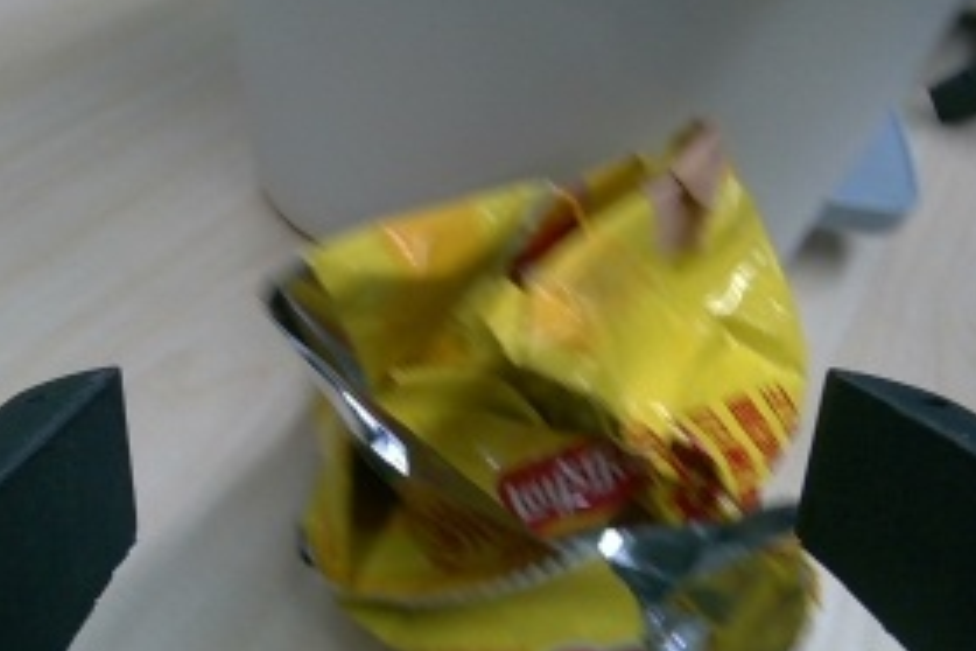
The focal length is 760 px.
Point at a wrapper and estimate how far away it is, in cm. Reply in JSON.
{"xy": [543, 327], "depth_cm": 12.1}
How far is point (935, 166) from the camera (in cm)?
29.8
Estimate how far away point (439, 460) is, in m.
0.130
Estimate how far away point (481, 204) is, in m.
0.131
